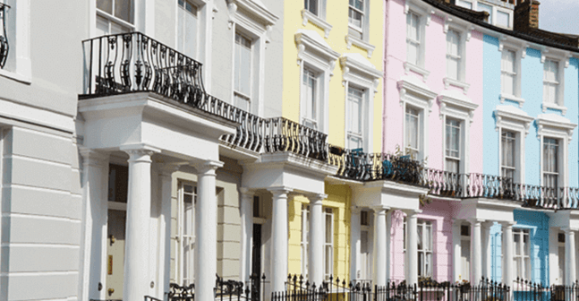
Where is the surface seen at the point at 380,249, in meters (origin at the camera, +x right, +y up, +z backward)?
(2.22, -2.41, -17.56)

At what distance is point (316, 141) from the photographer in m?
15.3

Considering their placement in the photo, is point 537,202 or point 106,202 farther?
point 537,202

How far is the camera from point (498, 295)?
2129cm

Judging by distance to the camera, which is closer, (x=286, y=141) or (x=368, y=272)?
(x=286, y=141)

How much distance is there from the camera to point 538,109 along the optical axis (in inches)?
967

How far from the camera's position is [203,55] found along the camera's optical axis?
41.3 ft

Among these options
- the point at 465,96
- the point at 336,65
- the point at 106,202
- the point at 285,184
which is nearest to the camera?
the point at 106,202

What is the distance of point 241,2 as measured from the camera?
13842 millimetres

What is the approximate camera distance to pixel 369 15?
19.3 metres

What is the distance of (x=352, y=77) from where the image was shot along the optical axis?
18.3m

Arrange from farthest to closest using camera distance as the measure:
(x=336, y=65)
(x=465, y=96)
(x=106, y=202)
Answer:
(x=465, y=96) > (x=336, y=65) > (x=106, y=202)

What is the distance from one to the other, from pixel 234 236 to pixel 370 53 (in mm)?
7417

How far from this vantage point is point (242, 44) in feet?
47.7

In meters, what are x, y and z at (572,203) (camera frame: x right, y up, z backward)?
(9.44, -1.78, -24.12)

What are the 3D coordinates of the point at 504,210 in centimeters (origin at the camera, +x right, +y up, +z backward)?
(647, -179, -2176)

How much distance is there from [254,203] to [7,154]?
789cm

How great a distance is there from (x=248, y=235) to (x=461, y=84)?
424 inches

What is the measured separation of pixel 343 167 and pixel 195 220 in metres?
6.08

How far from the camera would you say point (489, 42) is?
23.4 meters

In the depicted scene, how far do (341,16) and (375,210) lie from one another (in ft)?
16.2

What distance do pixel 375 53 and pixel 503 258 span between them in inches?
301

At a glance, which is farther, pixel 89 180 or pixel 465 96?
pixel 465 96
